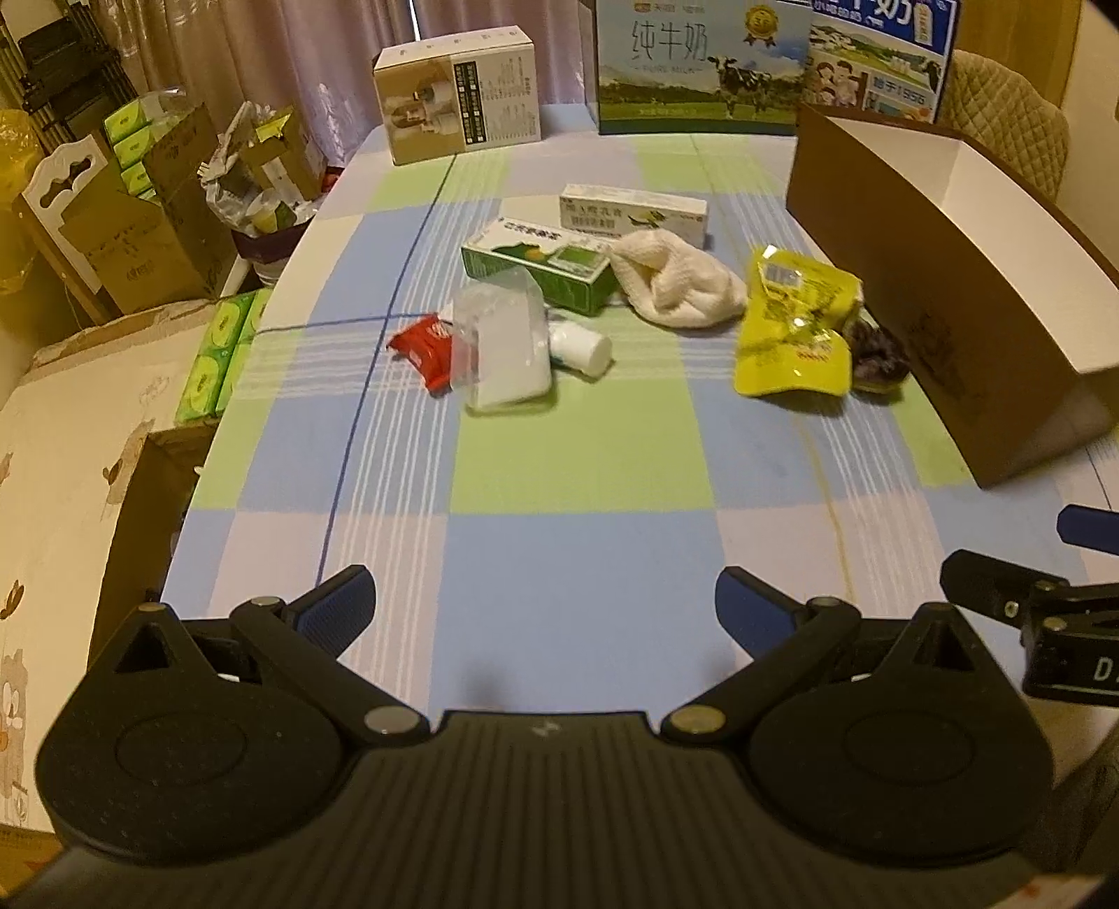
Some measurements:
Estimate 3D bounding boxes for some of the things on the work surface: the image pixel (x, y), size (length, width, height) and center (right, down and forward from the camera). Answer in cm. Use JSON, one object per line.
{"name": "clear plastic container", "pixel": [500, 349], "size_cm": [9.2, 6.0, 3.3], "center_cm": [-3.7, -7.5, 33.5]}
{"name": "red snack packet", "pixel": [426, 343], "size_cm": [5.5, 3.7, 2.1], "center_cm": [-8.6, -6.9, 34.2]}

